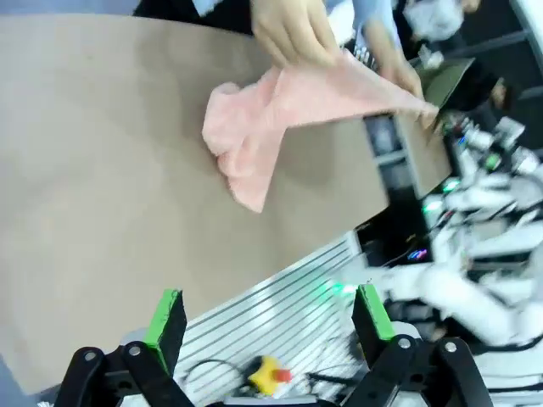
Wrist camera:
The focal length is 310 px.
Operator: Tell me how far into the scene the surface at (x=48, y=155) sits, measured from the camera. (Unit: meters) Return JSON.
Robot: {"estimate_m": 0.368}
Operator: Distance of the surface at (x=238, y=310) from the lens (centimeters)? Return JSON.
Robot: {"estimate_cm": 73.9}
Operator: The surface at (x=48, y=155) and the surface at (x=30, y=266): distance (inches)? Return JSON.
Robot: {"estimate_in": 6.4}
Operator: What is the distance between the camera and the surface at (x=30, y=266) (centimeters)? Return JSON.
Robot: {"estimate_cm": 33.0}
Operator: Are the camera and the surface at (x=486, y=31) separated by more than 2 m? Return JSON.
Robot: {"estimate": true}
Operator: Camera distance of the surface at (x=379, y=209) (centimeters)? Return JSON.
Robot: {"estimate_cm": 106.0}
